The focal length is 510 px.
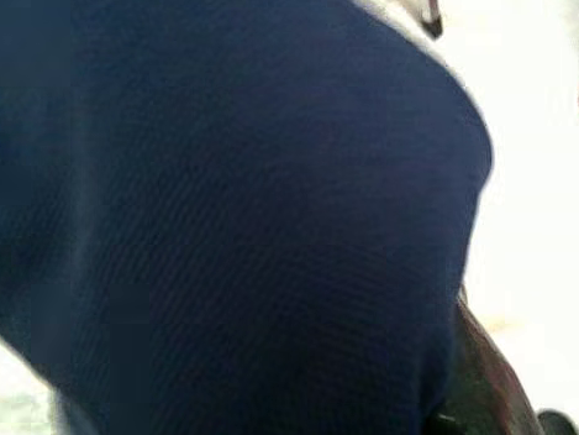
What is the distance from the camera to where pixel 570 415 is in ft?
2.088

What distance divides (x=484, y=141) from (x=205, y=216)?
1.72 inches

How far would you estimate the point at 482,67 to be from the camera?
2.403ft

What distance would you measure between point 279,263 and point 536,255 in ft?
2.336

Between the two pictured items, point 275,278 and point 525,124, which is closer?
point 275,278

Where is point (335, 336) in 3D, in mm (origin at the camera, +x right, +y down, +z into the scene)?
(5, 13, 56)

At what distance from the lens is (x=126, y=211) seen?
61 mm

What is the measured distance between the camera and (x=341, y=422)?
0.055m

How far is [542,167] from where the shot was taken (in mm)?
705

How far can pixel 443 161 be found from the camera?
0.211ft

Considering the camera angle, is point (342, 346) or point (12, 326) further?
point (12, 326)

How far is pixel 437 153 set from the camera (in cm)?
6.4

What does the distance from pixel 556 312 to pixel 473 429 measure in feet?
2.306

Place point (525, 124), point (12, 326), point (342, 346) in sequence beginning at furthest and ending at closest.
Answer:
point (525, 124), point (12, 326), point (342, 346)

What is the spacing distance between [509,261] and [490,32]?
0.347 meters

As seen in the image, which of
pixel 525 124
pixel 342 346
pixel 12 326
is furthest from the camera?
pixel 525 124

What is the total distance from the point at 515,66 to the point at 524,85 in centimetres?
3.3

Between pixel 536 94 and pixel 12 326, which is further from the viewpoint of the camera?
pixel 536 94

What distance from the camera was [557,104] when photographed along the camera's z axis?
72.4cm

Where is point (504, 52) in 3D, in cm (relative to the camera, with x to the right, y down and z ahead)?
(32.5, -24.8, 73.7)

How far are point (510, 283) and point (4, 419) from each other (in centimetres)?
68.6

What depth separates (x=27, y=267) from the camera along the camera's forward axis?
0.074 metres

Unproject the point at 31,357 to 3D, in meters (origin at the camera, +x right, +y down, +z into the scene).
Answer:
(-0.037, 0.020, 0.073)
